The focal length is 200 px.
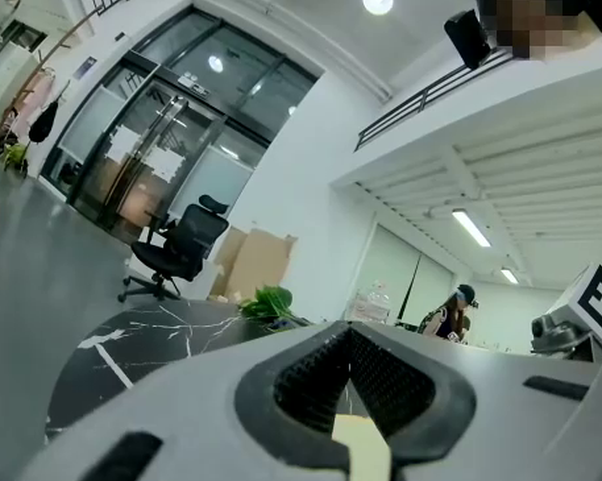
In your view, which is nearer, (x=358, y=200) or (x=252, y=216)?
(x=252, y=216)

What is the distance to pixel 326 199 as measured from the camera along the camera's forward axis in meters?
3.311

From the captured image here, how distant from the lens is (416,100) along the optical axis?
212.8cm

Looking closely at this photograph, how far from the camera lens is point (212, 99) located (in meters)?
2.865

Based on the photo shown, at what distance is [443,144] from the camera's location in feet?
4.736

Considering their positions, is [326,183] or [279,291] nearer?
[279,291]

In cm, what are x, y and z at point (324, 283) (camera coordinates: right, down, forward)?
(38.6, 74.2, 334.0)

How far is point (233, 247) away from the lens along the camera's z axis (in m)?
2.842

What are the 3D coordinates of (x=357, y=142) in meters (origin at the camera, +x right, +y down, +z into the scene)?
(1.042, -1.903, 3.470)

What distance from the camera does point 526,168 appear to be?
3.869 feet

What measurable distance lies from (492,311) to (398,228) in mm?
3639

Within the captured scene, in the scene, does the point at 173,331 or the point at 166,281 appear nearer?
the point at 173,331

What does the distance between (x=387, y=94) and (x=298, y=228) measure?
3345 mm

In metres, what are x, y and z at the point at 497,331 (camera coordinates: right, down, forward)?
(4.763, 2.488, 3.287)

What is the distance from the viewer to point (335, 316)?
3.420 meters

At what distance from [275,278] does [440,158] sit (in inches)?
108.31

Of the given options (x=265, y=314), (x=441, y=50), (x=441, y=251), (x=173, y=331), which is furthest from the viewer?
(x=441, y=251)

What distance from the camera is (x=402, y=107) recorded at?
7.972ft

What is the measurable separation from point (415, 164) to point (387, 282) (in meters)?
2.581

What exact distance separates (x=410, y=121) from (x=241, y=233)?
2.621 metres

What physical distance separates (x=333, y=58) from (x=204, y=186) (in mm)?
3408

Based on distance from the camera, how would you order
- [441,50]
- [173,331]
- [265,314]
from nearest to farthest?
[173,331], [265,314], [441,50]

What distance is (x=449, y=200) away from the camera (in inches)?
96.96
